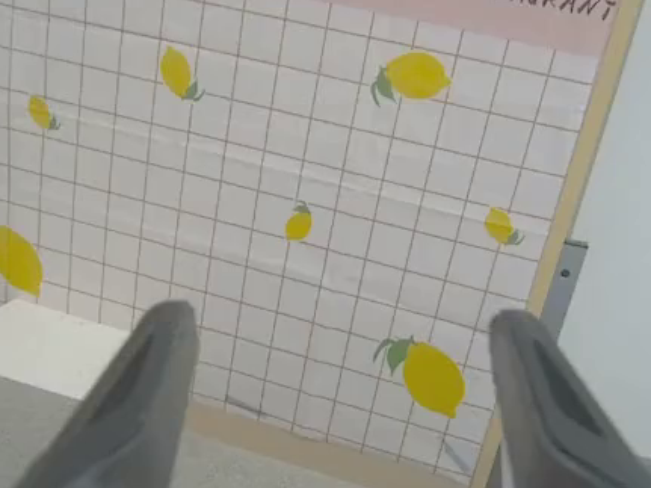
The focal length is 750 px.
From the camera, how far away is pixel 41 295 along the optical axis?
3.416ft

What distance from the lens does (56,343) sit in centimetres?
95.9

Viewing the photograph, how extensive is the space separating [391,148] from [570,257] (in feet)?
1.054

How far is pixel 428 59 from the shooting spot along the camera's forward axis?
0.830 metres

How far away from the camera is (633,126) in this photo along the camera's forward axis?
0.967 metres

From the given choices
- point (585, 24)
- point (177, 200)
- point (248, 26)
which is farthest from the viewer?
point (177, 200)

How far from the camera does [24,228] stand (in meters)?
1.016

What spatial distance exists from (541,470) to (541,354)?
0.056 feet

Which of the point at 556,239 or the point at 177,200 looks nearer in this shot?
the point at 556,239

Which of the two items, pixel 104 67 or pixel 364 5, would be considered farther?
pixel 104 67

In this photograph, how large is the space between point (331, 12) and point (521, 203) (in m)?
0.302

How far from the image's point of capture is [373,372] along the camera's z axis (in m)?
0.951

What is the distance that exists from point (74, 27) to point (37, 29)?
0.053 metres

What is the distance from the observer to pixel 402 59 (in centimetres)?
83.6

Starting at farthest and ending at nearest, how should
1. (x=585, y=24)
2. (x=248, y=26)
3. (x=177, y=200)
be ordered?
(x=177, y=200)
(x=248, y=26)
(x=585, y=24)

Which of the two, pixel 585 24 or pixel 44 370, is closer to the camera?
pixel 585 24

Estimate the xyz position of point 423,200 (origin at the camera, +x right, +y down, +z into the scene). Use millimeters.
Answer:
(115, -51, 873)

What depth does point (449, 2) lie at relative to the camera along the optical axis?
2.652 feet

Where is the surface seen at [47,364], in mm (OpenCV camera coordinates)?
(-340, 149, 911)

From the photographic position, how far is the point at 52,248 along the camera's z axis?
1.014 metres

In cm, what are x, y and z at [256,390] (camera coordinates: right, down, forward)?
(-9.2, 19.7, 100.0)

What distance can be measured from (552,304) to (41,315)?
0.705 metres

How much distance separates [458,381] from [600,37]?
0.429m
